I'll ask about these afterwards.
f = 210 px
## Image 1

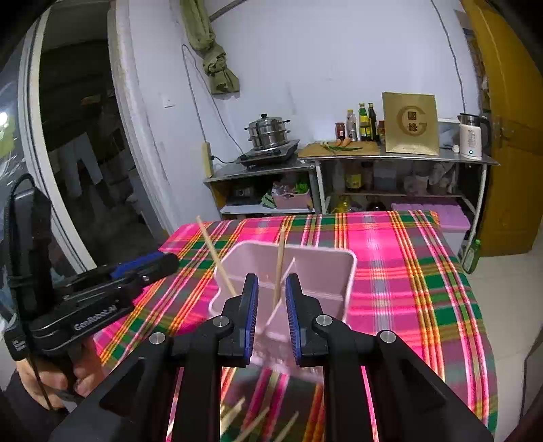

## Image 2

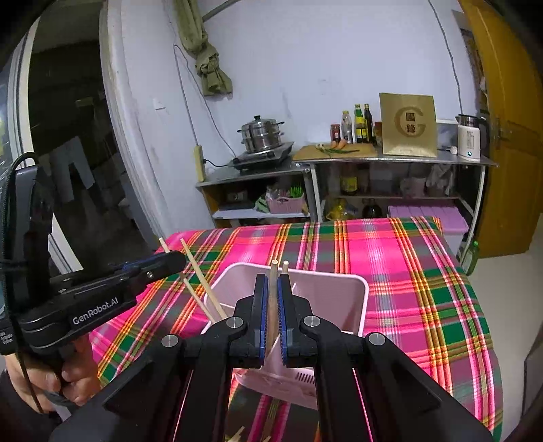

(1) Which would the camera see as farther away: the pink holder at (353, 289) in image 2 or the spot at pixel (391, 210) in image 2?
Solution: the spot at pixel (391, 210) in image 2
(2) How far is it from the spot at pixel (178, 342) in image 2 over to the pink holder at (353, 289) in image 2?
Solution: 15.6 cm
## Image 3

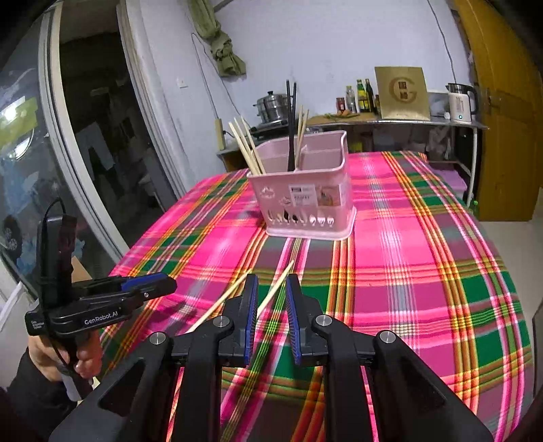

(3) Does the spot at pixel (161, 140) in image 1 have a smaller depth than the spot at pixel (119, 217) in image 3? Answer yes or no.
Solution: yes
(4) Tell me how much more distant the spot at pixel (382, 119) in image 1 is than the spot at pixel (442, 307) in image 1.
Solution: 88.8 cm
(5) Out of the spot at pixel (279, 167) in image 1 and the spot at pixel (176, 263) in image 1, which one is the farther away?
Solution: the spot at pixel (279, 167) in image 1
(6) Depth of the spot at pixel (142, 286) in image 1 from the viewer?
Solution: 13.0 cm
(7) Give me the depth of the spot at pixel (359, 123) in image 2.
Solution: 113.3 cm
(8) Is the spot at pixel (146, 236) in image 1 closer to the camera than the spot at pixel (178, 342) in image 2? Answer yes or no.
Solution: no
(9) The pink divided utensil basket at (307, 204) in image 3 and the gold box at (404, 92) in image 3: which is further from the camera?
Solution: the gold box
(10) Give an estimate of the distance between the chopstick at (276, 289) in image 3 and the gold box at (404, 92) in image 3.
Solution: 116.6 cm
